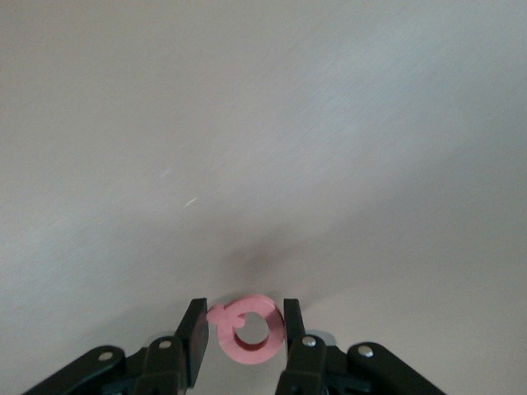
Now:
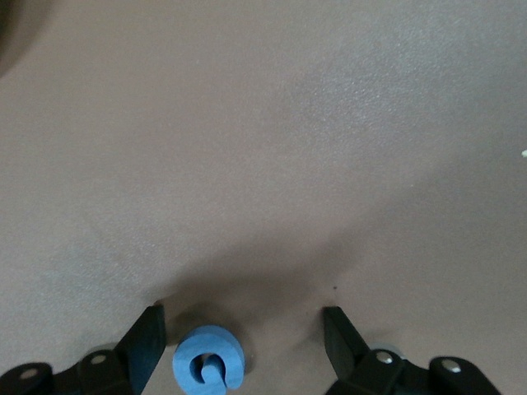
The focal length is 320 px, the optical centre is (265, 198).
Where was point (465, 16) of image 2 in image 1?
[267, 248]
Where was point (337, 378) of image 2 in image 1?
on the gripper
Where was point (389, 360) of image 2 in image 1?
on the gripper
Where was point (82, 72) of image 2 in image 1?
out of view
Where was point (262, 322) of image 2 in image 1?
out of view
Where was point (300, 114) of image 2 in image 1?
[140, 306]
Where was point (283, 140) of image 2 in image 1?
[126, 324]
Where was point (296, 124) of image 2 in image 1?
[136, 313]
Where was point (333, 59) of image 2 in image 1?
[168, 268]
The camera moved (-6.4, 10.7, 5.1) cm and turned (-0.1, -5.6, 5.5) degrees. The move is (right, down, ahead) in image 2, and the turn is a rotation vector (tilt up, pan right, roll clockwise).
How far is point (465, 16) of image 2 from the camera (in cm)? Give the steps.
Same point in image 1: (267, 248)
Lens distortion: small
With the camera's turn undone = (267, 248) rotated by (0.1, 5.6, -5.5) degrees = (303, 246)
Parallax in y = 246 - 16 = 230 px
Pixels from centre = 246 - 198 = 48 px
Depth = (focal length · move down - pixels from centre · move ahead) / parallax = (320 · 10.7 - 48 · 5.1) / 230 = (3424 - 244.8) / 230 = 3179.2 / 230 = 13.8 cm
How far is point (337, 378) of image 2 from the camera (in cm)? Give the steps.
Same point in image 1: it moves with the camera, so can't triangulate
Estimated depth ≈ 8.8 cm
